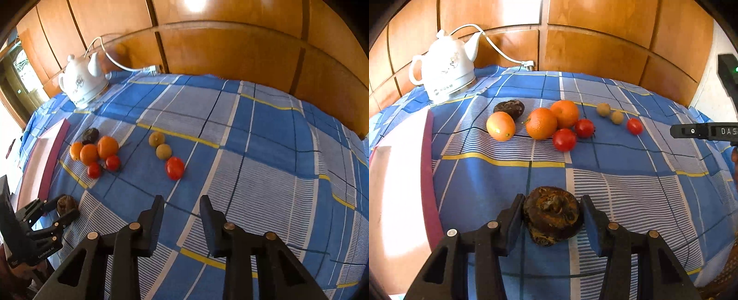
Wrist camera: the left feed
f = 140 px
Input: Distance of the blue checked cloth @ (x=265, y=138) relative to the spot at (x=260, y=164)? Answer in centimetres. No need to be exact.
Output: 5 cm.
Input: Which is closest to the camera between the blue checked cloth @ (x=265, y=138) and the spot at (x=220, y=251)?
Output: The spot at (x=220, y=251).
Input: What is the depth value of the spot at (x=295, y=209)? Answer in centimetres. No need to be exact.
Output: 15 cm.
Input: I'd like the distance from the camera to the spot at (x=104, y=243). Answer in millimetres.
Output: 61 mm.
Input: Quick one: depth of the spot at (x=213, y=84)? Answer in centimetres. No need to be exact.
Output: 31 cm.
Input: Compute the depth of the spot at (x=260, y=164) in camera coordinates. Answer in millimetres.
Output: 193 mm.
